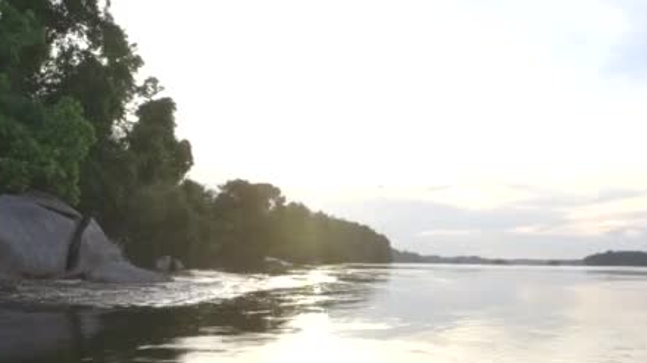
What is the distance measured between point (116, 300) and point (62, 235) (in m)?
6.46

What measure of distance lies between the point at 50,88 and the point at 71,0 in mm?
4547

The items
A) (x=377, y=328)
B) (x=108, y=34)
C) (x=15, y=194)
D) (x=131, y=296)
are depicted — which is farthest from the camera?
(x=108, y=34)

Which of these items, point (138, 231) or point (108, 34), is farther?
point (138, 231)

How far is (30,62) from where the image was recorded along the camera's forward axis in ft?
91.8

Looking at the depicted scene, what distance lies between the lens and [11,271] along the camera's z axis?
19.1 metres

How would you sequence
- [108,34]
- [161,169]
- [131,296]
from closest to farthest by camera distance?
[131,296] < [108,34] < [161,169]

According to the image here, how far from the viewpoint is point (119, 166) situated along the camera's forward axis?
32.0 m

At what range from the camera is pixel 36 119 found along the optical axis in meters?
22.3

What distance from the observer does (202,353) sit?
340 inches

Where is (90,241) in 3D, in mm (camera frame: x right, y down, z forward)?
(-8801, 2281, 22515)

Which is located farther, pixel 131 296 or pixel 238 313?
pixel 131 296

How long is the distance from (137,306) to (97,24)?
821 inches

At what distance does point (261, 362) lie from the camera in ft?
26.7

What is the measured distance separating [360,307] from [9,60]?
16.6 metres

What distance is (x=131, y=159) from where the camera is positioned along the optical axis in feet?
106

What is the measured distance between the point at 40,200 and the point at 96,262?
10.0ft

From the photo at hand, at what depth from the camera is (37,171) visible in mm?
20604

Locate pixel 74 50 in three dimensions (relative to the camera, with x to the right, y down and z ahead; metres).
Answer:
(-12.84, -6.72, 31.02)

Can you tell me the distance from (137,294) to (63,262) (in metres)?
4.56

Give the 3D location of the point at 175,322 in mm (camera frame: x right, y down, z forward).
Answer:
(-3010, 2875, 12108)

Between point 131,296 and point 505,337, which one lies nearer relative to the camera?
point 505,337

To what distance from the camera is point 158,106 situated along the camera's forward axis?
40742 mm
